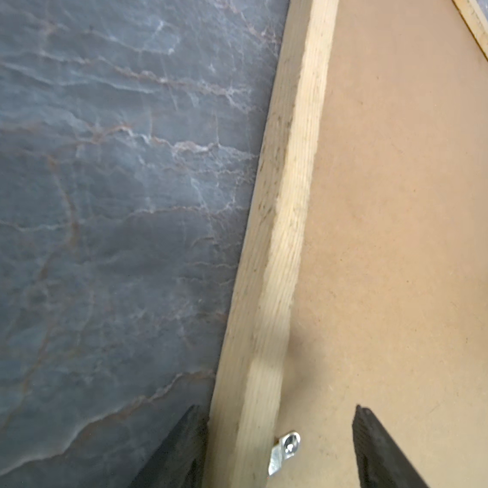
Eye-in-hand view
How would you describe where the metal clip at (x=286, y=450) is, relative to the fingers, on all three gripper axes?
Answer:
right 0.4 cm, down 2.4 cm, forward 0.5 cm
